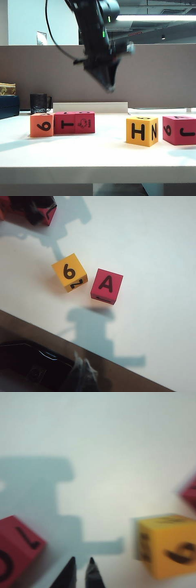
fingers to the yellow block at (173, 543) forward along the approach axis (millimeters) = 60
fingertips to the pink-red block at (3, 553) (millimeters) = 104
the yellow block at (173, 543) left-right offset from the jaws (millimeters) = right by 74
